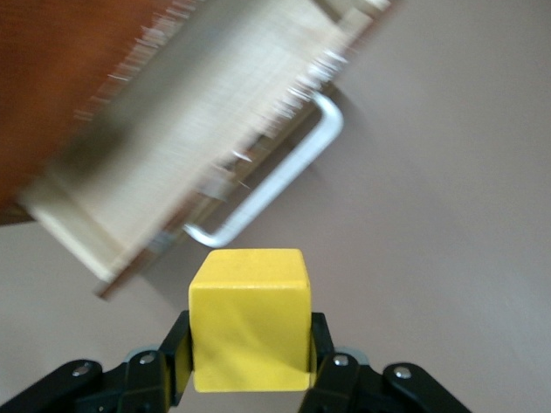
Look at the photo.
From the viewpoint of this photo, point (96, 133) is 331 mm away.
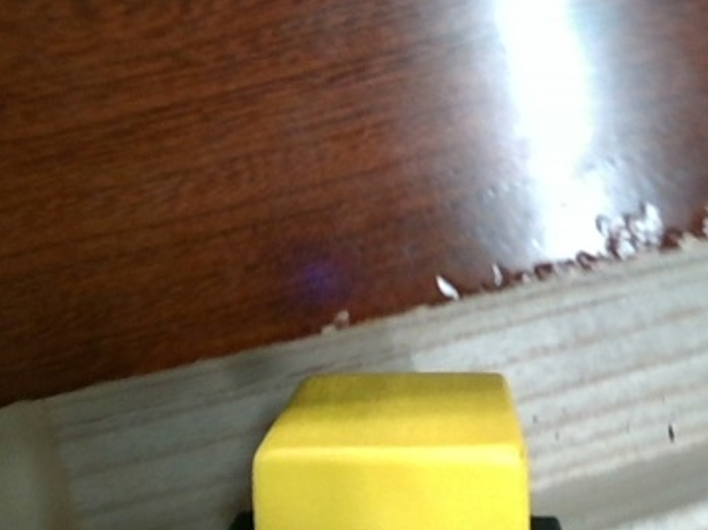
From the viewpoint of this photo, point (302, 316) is 145 mm away.
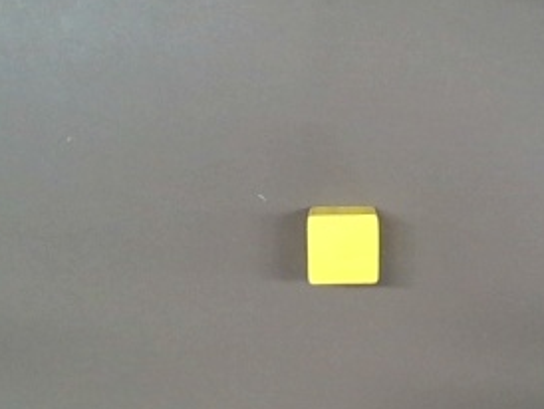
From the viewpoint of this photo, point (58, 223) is 603 mm away.
